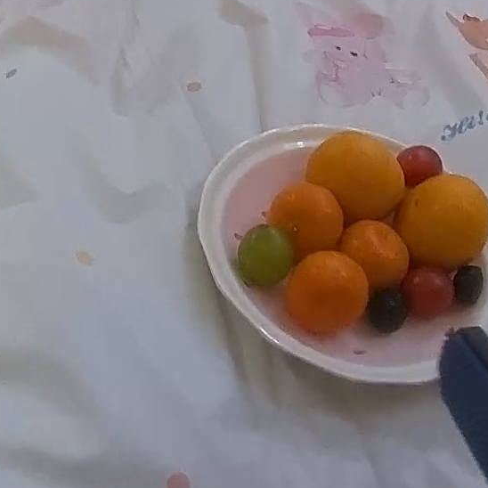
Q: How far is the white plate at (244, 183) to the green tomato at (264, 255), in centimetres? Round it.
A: 7cm
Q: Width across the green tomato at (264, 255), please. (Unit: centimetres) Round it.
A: 3cm
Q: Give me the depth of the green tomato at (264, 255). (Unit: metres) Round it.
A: 0.29m
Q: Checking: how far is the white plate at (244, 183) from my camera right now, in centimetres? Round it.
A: 35cm
